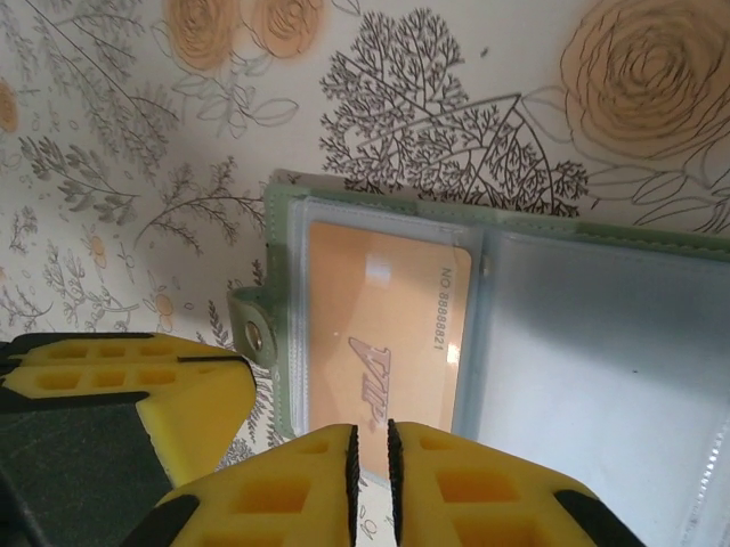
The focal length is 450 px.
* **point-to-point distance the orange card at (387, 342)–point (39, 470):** 94 millimeters.
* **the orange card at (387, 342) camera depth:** 141 millimeters.
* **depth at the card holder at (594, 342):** 109 millimeters.
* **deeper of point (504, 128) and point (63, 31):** Point (63, 31).
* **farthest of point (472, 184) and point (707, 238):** Point (472, 184).
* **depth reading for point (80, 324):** 270 millimeters.
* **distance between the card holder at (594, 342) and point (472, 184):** 51 millimeters.
